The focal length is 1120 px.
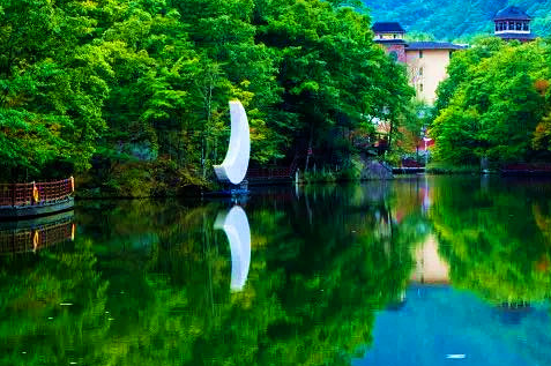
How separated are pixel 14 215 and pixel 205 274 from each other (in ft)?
49.2

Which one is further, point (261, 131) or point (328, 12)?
point (328, 12)

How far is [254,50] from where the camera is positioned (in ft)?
179

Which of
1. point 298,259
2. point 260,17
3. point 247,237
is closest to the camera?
point 298,259

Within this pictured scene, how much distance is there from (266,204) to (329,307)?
1107 inches

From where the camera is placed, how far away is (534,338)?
13537 millimetres

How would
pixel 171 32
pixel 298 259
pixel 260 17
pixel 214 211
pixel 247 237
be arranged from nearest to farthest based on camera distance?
pixel 298 259
pixel 247 237
pixel 214 211
pixel 171 32
pixel 260 17

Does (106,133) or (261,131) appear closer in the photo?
(106,133)

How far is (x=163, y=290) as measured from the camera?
18.0 metres

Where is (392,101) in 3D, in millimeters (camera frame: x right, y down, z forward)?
(8175, -5756, 78131)

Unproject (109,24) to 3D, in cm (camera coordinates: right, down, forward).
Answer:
(-627, -600, 4302)

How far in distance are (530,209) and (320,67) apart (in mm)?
27641

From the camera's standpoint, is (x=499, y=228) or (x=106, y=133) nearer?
(x=499, y=228)

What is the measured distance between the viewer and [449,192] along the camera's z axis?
59430 millimetres

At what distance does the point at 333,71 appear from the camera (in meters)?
68.4

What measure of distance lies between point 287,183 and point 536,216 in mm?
32752

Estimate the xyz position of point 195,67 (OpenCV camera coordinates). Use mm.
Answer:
(-3351, -4890, 47741)

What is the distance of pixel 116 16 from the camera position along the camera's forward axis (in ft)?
139

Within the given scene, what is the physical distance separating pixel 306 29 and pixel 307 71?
259cm

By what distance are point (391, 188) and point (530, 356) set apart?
167ft

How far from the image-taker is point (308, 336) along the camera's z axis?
14.0 meters

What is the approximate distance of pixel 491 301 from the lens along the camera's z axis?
1692cm

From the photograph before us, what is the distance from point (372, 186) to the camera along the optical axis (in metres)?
66.7
